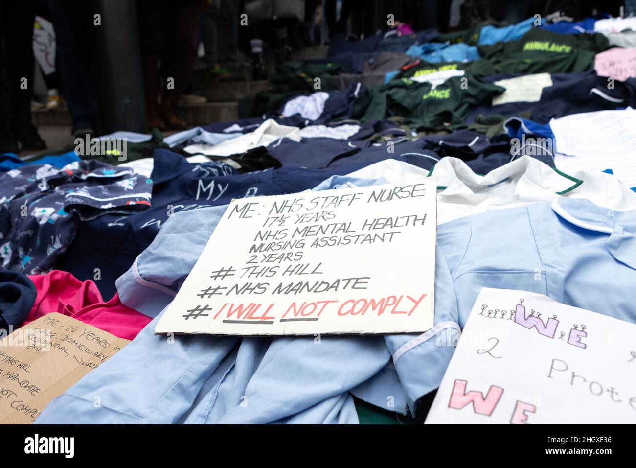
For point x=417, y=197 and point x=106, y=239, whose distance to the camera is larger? point x=106, y=239
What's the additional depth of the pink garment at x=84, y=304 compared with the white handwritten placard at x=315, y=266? approximately 0.18 m
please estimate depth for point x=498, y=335 approximately 0.79 m
